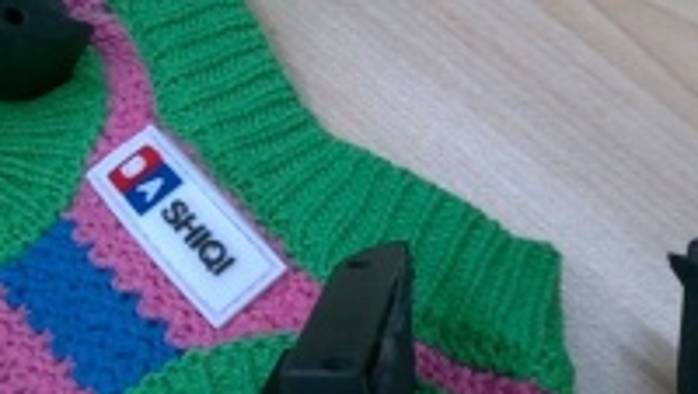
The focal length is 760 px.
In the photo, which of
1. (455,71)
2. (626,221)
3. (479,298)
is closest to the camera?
(479,298)

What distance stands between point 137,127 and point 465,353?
0.251 feet

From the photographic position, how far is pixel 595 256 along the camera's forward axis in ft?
0.393

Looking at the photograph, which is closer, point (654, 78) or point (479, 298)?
point (479, 298)

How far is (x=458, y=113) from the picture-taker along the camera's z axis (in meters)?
0.139

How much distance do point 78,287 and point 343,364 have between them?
0.073 metres

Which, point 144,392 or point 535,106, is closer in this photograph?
point 144,392

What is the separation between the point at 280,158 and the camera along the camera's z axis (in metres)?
0.128

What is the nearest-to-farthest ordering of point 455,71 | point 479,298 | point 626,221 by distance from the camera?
point 479,298
point 626,221
point 455,71

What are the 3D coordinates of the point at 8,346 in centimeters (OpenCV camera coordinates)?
(-5.0, 2.3, 12.4)

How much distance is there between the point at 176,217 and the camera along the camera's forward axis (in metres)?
0.129

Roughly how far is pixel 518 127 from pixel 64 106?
0.266ft

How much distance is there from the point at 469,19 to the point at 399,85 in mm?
20

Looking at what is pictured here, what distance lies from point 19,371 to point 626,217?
0.098 m

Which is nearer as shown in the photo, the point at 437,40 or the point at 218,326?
the point at 218,326

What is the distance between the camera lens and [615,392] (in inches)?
4.26

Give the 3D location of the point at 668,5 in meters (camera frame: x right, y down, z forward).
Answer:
(0.062, -0.038, 0.142)

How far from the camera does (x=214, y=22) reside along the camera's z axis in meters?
0.153

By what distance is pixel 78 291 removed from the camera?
0.127m

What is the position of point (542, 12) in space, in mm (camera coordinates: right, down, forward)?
(38, -36, 147)

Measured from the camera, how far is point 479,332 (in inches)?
3.68

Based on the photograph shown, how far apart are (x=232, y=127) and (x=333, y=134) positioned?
0.018 metres

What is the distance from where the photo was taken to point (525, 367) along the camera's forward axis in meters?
0.090
